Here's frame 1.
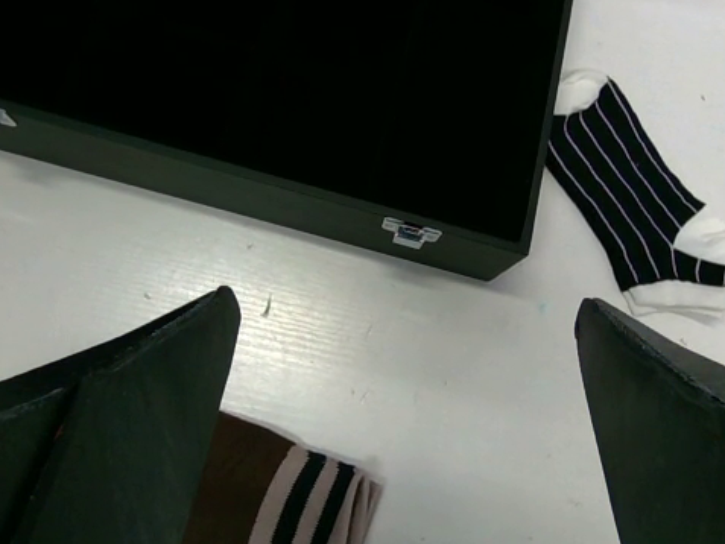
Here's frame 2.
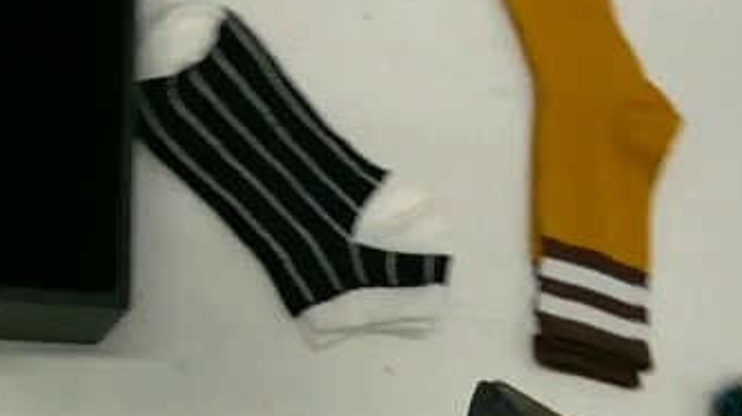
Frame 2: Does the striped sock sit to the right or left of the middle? left
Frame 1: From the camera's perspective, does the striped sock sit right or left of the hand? right
